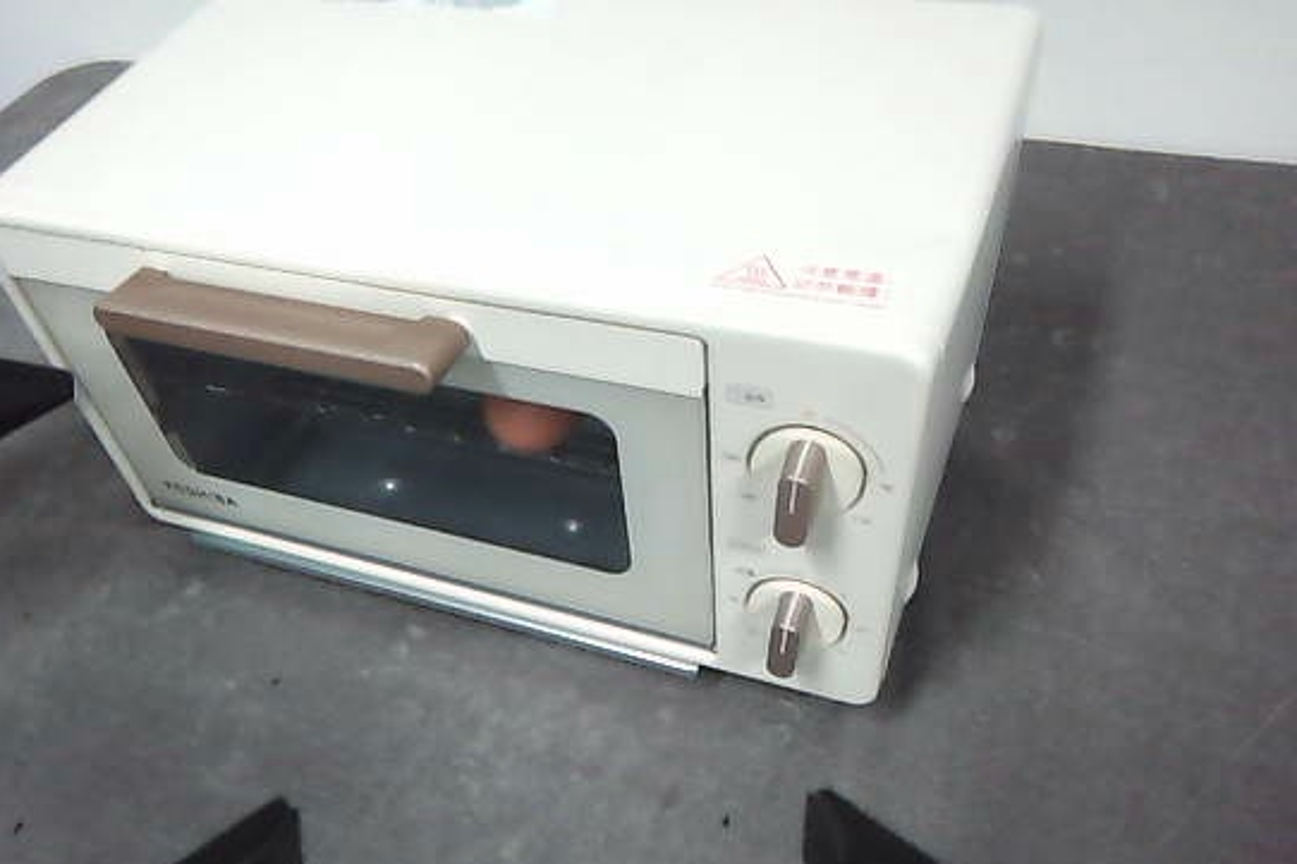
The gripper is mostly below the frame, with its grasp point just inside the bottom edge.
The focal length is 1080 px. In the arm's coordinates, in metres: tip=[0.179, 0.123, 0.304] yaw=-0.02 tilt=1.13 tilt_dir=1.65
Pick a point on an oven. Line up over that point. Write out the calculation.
Oven: at (558, 147)
Where the gripper would land: below the image
Gap right in the image ≈ -0.012 m
Gap up in the image ≈ 0.307 m
Image right, in the arm's axes = (cos(yaw), sin(yaw)) = (cos(-0.02), sin(-0.02)) = (1.000, -0.020)
Image up, in the arm's axes = (-sin(yaw), cos(yaw)) = (0.020, 1.000)
Move = gap right × image right + gap up × image up = -0.012 × (1.000, -0.020) + 0.307 × (0.020, 1.000) = (-0.006, 0.307) m
New position = tip + move = (0.179, 0.123) + (-0.006, 0.307) = (0.173, 0.430) m
Distance to move = √((-0.006)² + 0.307²) = 0.307 m
Already lined up (within 0.02 m)? 0.307 ≥ 0.02, so no
